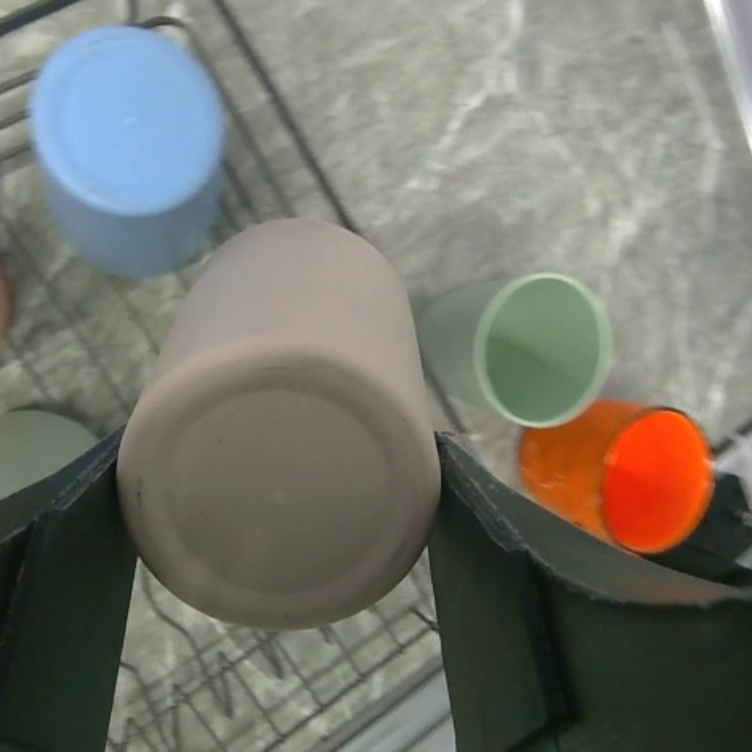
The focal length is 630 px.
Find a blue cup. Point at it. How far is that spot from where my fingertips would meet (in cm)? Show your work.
Where the fingertips would meet: at (291, 446), depth: about 14.9 cm
Blue cup: at (124, 109), depth: about 19.9 cm
Forward = object depth - fingertip depth = 19.9 - 14.9 = 5.0 cm
Right of the fingertips: about -5.6 cm
Down from the fingertips: about -10.1 cm
Distance = sqrt(forward^2 + right^2 + down^2) = sqrt(5.0^2 + (-5.6)^2 + (-10.1)^2) = 12.6 cm
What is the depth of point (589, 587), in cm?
6.1
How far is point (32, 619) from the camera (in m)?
0.084
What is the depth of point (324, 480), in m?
0.113
